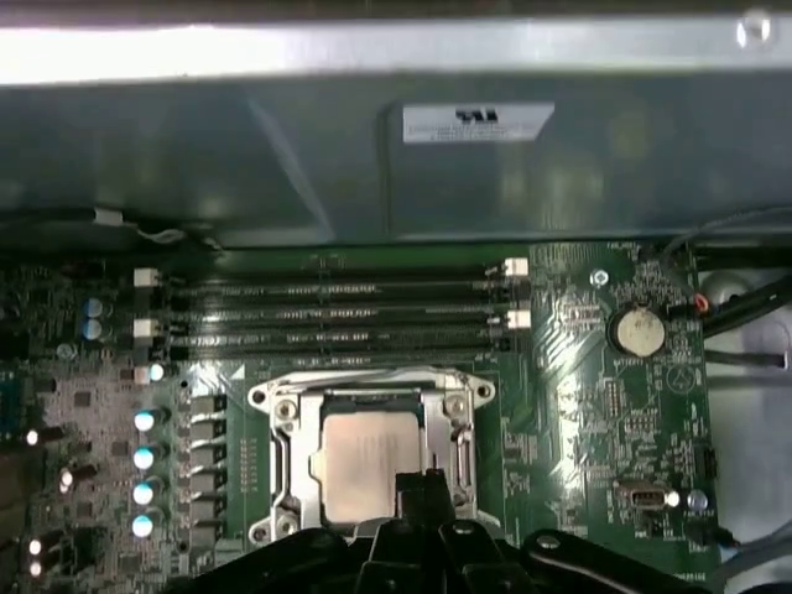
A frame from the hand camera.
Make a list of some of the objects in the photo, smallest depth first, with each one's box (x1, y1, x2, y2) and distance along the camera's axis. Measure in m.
black cable: [709, 538, 792, 593], 0.175 m
cylindrical capacitor: [28, 549, 61, 578], 0.187 m
cylindrical capacitor: [28, 530, 64, 556], 0.189 m
cylindrical capacitor: [61, 464, 98, 490], 0.190 m
cylindrical capacitor: [25, 426, 66, 447], 0.191 m
cylindrical capacitor: [131, 507, 163, 538], 0.192 m
cylindrical capacitor: [132, 476, 165, 506], 0.193 m
cylindrical capacitor: [132, 444, 167, 470], 0.194 m
cylindrical capacitor: [134, 407, 170, 433], 0.195 m
metal CPU socket bracket: [248, 366, 496, 544], 0.196 m
cylindrical capacitor: [82, 318, 111, 340], 0.199 m
cylindrical capacitor: [83, 297, 111, 318], 0.200 m
green motherboard: [14, 241, 719, 594], 0.205 m
black cable: [658, 204, 792, 297], 0.205 m
black cable: [703, 275, 792, 338], 0.218 m
black cable: [704, 350, 787, 369], 0.221 m

